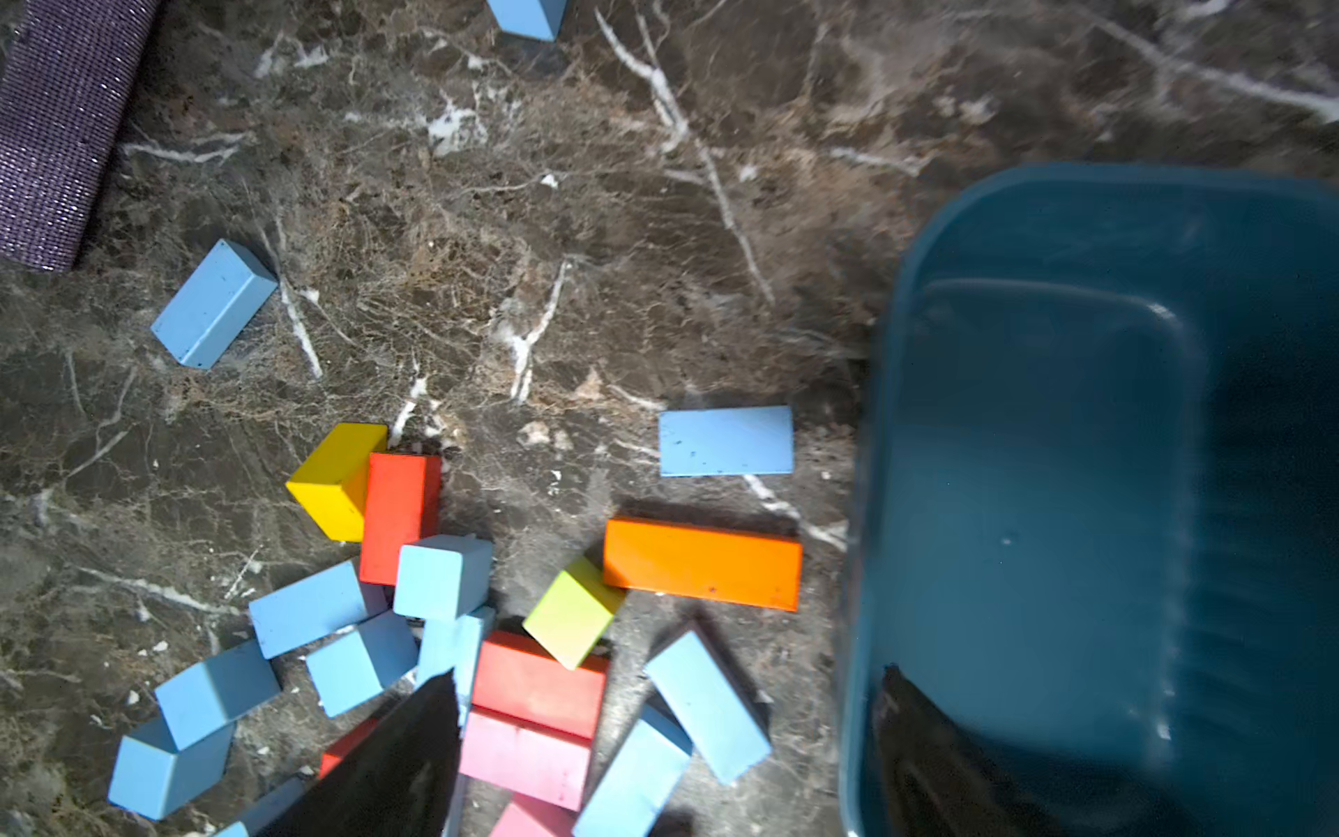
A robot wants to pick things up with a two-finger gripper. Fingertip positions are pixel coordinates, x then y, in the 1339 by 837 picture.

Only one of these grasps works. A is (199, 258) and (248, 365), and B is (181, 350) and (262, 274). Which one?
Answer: A

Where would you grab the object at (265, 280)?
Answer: [[190, 262], [264, 352]]

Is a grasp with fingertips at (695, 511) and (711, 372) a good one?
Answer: Yes

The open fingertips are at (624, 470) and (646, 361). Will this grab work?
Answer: No

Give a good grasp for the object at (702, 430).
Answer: [[725, 387], [727, 496]]

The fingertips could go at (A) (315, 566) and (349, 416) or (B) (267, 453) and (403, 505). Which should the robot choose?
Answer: B

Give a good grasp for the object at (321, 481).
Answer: [[282, 472], [384, 496]]

